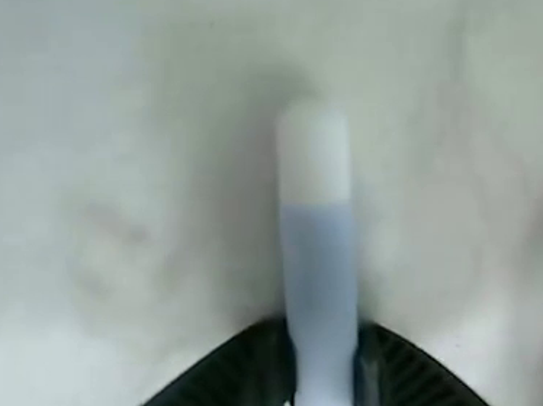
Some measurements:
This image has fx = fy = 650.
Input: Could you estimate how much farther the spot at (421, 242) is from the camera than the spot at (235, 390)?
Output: About 0.026 m.
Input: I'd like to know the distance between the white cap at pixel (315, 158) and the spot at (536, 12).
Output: About 0.049 m.
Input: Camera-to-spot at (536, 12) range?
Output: About 0.119 m.
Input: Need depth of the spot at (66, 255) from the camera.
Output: About 0.134 m.
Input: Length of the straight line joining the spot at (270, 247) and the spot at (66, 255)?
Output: About 0.040 m.
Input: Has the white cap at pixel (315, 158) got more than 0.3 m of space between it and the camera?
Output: Nope.
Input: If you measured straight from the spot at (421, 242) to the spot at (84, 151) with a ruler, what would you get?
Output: About 0.069 m.
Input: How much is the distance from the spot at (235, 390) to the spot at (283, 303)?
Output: About 0.033 m.
